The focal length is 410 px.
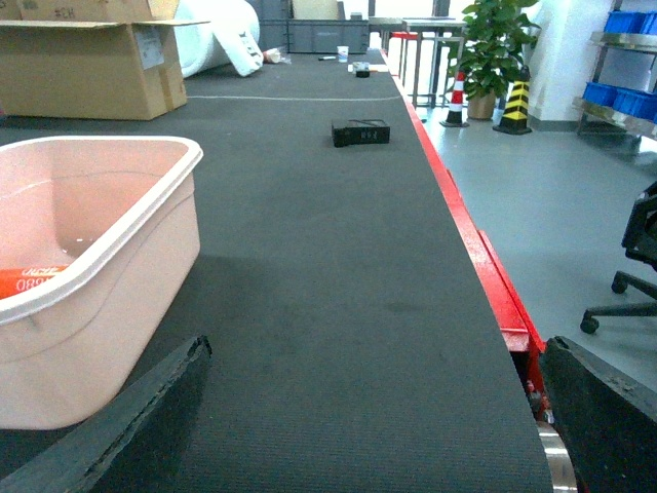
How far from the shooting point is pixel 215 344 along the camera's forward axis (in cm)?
39.9

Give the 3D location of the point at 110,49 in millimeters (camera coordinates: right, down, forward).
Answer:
(-597, -548, 1076)

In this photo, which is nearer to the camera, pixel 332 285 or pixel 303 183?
pixel 332 285

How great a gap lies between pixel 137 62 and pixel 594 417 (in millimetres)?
1299

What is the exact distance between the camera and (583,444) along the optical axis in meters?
0.088

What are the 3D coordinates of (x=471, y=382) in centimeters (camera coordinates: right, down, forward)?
(11.9, 11.1, 36.0)

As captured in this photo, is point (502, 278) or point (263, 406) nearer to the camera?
point (263, 406)

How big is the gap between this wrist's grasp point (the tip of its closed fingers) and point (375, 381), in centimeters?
27.6

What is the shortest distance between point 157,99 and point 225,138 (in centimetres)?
35.3

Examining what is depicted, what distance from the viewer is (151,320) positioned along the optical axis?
1.262 feet

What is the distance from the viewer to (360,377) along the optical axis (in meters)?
0.366

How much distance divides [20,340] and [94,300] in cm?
4.9

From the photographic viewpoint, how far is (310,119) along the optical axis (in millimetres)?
1197

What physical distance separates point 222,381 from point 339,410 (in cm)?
10.7

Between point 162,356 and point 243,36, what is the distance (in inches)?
78.21

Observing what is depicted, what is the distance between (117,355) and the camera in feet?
1.068

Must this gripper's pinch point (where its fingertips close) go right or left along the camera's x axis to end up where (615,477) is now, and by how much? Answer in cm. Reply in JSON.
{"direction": "right", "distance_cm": 4.5}

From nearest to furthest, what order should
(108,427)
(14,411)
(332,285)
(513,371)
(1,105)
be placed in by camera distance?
1. (108,427)
2. (14,411)
3. (513,371)
4. (332,285)
5. (1,105)

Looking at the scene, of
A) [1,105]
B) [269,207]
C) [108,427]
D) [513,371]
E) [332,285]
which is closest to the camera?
[108,427]

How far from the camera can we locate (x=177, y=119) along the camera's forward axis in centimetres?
119.1

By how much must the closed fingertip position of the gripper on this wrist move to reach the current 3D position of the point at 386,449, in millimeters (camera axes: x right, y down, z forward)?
(29, 123, 208)

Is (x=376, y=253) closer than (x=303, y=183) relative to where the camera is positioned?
Yes

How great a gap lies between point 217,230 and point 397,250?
10.38 inches

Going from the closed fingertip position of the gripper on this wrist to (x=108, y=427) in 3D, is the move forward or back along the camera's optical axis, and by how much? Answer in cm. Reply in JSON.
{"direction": "back", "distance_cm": 3.1}

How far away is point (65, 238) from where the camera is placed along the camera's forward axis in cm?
51.9

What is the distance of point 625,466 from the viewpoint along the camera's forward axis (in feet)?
0.247

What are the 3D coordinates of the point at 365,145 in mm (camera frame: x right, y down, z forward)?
(70, -263, 970)
